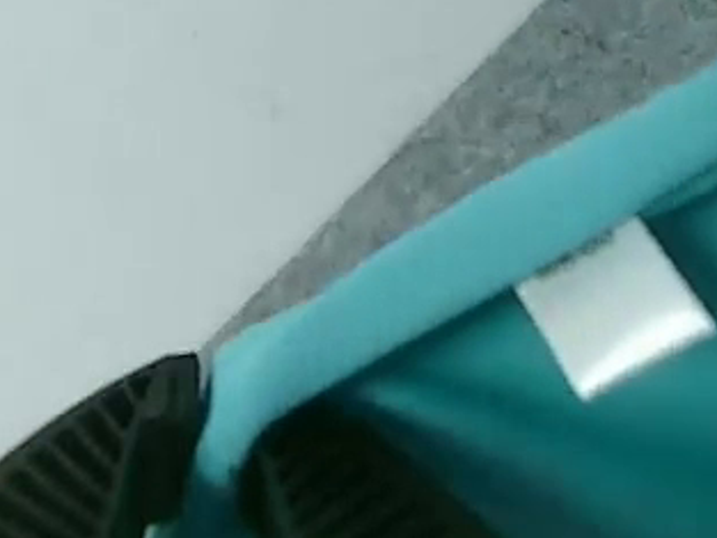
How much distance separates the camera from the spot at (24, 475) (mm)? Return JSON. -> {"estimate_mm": 104}
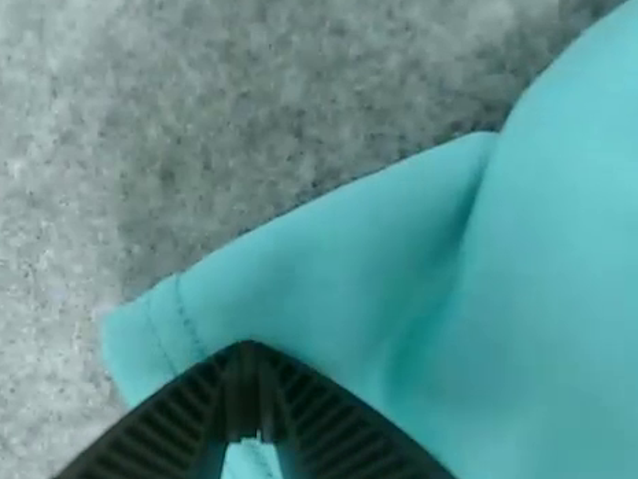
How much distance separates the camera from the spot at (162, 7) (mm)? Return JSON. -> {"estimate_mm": 125}
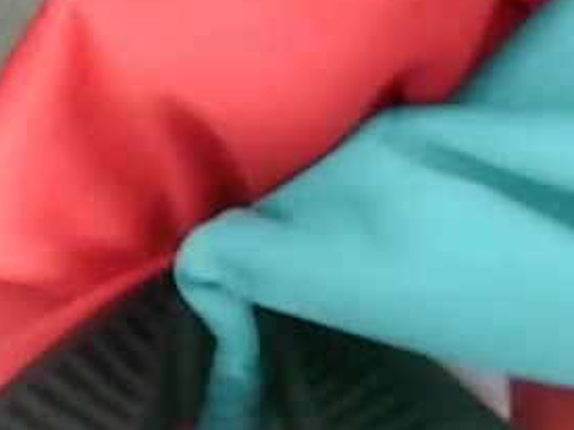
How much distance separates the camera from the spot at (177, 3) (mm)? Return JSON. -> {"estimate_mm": 108}
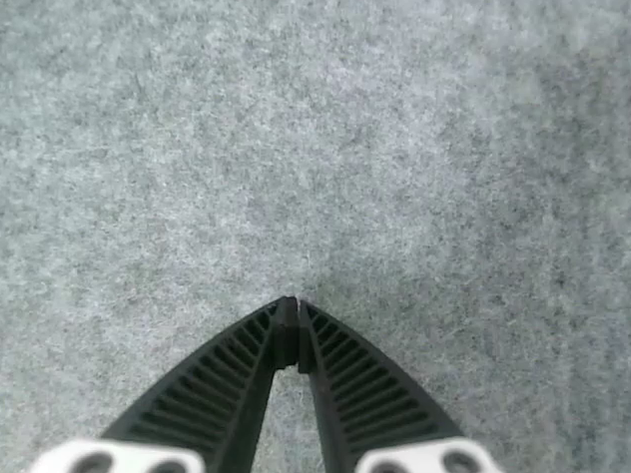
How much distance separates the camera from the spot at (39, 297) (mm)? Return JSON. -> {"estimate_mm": 142}
